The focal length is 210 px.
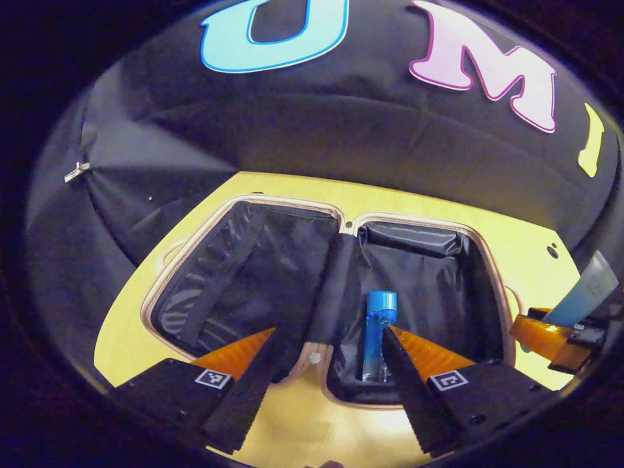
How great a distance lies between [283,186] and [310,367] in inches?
18.38

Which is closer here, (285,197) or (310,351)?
(310,351)

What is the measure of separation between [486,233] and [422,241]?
0.783 feet

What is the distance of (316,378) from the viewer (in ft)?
0.482

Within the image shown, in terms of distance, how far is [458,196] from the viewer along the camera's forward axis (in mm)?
435

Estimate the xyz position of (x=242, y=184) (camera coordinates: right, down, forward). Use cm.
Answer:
(-19.5, -15.5, 55.1)

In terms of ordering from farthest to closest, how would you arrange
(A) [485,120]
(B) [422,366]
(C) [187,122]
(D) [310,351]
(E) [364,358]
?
(C) [187,122]
(A) [485,120]
(E) [364,358]
(D) [310,351]
(B) [422,366]

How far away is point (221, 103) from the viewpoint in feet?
1.128

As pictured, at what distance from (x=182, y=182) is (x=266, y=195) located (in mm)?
391

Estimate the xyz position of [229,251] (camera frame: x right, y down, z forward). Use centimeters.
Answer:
(-12.7, 3.0, 30.4)

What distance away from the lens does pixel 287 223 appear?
341 mm

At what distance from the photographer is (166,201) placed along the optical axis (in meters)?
0.548

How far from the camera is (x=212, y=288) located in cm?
25.5

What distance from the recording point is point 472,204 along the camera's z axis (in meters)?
0.439

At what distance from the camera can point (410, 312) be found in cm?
24.8

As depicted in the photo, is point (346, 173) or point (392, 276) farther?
point (346, 173)

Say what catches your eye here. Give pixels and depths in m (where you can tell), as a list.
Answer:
- slim blue bottle [378,331]
- pale wood-grain bench [524,240]
- open suitcase [245,279]: 0.270 m

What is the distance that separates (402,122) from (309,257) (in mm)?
321
